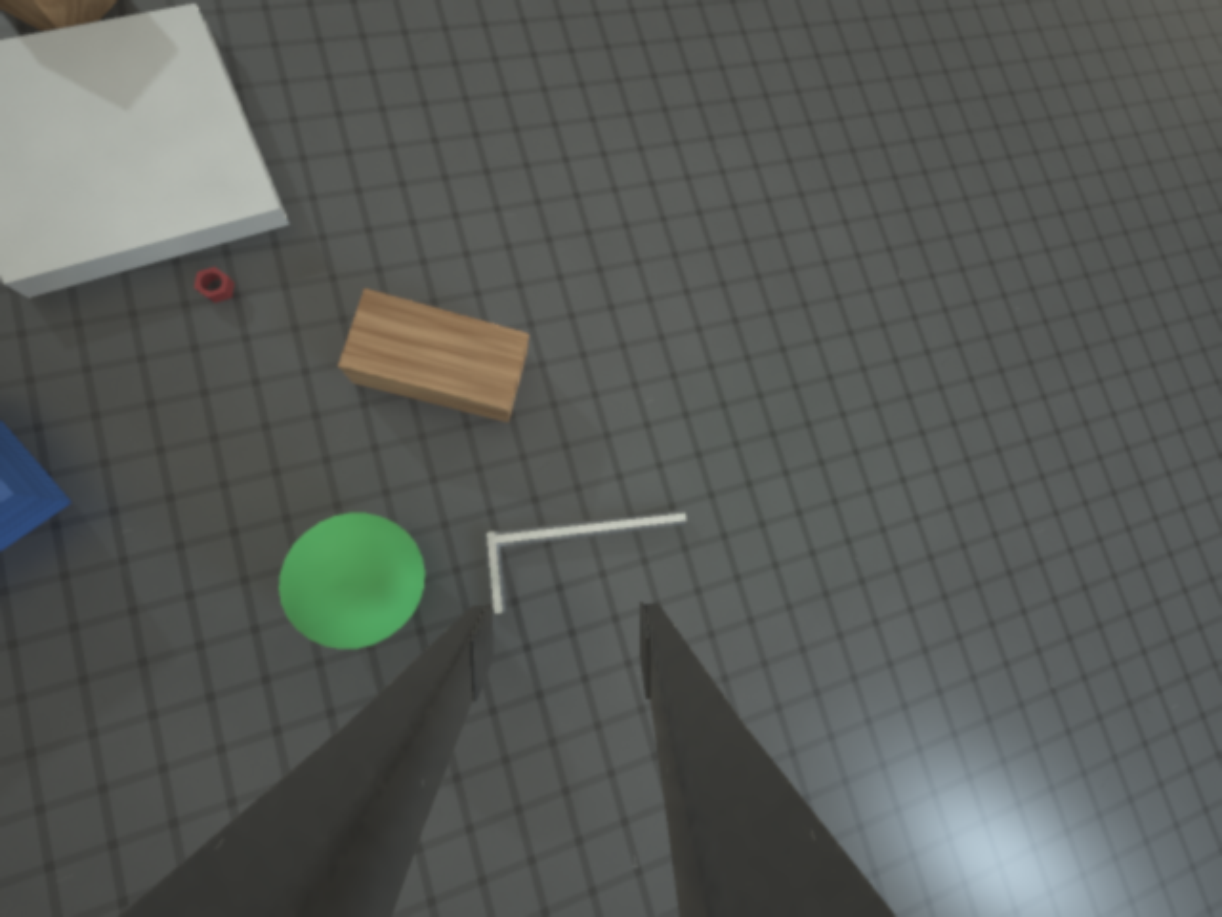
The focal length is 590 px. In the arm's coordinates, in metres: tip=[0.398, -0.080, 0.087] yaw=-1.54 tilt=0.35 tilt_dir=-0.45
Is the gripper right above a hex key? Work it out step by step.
Hex key: pixel (556, 533)
Where the gripper would land: (549, 612)
Gap right in the picture ≈ 0.002 m
Gap up in the picture ≈ 0.027 m
Picture right, in the arm's axes = (cos(yaw), sin(yaw)) = (cos(-1.54), sin(-1.54)) = (0.031, -1.000)
Picture up, in the arm's axes = (-sin(yaw), cos(yaw)) = (1.000, 0.031)
Move = gap right * picture right + gap up * picture up = 0.002 * (0.031, -1.000) + 0.027 * (1.000, 0.031) = (0.027, -0.001) m
Target = tip + move = (0.398, -0.080) + (0.027, -0.001) = (0.425, -0.081) m
Length of the move = sqrt(0.027^2 + (-0.001)^2) = 0.027 m
Lined up (within 0.02 m)? 0.027 >= 0.02, so no
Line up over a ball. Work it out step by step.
Ball: pixel (352, 581)
Where the gripper would land: (549, 612)
Gap right in the picture ≈ -0.057 m
Gap up in the picture ≈ 0.013 m
Picture right, in the arm's axes = (cos(yaw), sin(yaw)) = (cos(-1.54), sin(-1.54)) = (0.031, -1.000)
Picture up, in the arm's axes = (-sin(yaw), cos(yaw)) = (1.000, 0.031)
Move = gap right * picture right + gap up * picture up = -0.057 * (0.031, -1.000) + 0.013 * (1.000, 0.031) = (0.011, 0.057) m
Target = tip + move = (0.398, -0.080) + (0.011, 0.057) = (0.409, -0.023) m
Length of the move = sqrt(0.011^2 + 0.057^2) = 0.058 m
Lined up to begin with (within 0.02 m)? 0.058 >= 0.02, so no
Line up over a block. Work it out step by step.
Block: pixel (434, 356)
Where the gripper would land: (549, 612)
Gap right in the picture ≈ -0.040 m
Gap up in the picture ≈ 0.084 m
Picture right, in the arm's axes = (cos(yaw), sin(yaw)) = (cos(-1.54), sin(-1.54)) = (0.031, -1.000)
Picture up, in the arm's axes = (-sin(yaw), cos(yaw)) = (1.000, 0.031)
Move = gap right * picture right + gap up * picture up = -0.040 * (0.031, -1.000) + 0.084 * (1.000, 0.031) = (0.083, 0.043) m
Target = tip + move = (0.398, -0.080) + (0.083, 0.043) = (0.481, -0.037) m
Length of the move = sqrt(0.083^2 + 0.043^2) = 0.093 m
Lined up to begin with (within 0.02 m)? 0.093 >= 0.02, so no
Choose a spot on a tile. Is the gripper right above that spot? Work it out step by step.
Tile: pixel (123, 149)
Where the gripper would land: (549, 612)
Gap right in the picture ≈ -0.144 m
Gap up in the picture ≈ 0.155 m
Picture right, in the arm's axes = (cos(yaw), sin(yaw)) = (cos(-1.54), sin(-1.54)) = (0.031, -1.000)
Picture up, in the arm's axes = (-sin(yaw), cos(yaw)) = (1.000, 0.031)
Move = gap right * picture right + gap up * picture up = -0.144 * (0.031, -1.000) + 0.155 * (1.000, 0.031) = (0.151, 0.149) m
Target = tip + move = (0.398, -0.080) + (0.151, 0.149) = (0.549, 0.069) m
Length of the move = sqrt(0.151^2 + 0.149^2) = 0.212 m
Lined up (within 0.02 m)? 0.212 >= 0.02, so no
